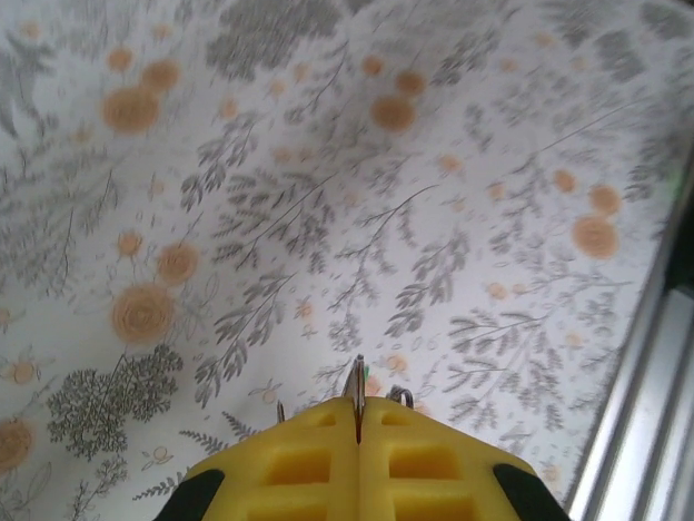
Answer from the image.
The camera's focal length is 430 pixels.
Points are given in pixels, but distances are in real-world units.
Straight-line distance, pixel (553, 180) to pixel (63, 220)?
Pixel (553, 180) and pixel (63, 220) sit about 39.6cm from each other.
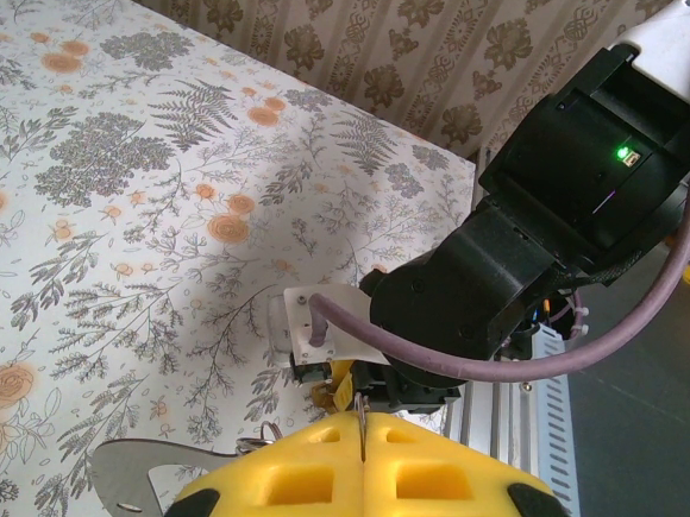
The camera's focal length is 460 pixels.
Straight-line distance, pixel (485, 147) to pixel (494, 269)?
Pixel (485, 147) and pixel (494, 269) sit about 64.8cm from each other.
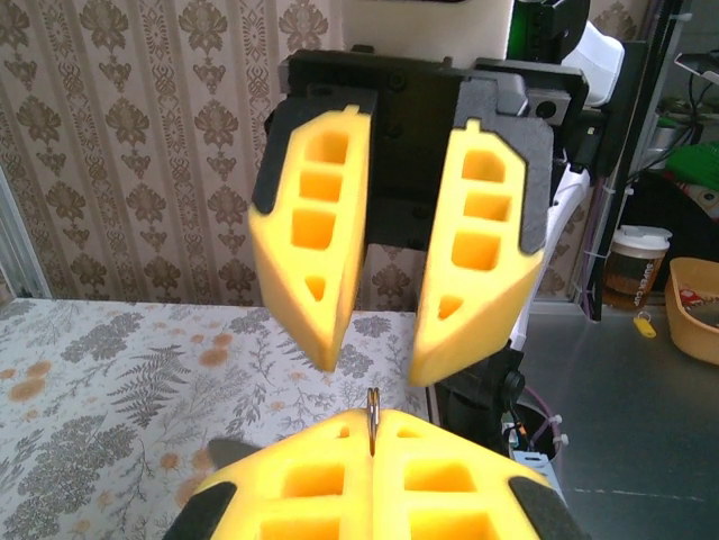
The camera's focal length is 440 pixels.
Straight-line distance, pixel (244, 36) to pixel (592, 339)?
Pixel (244, 36) and pixel (592, 339) sit about 69.6cm from each other.
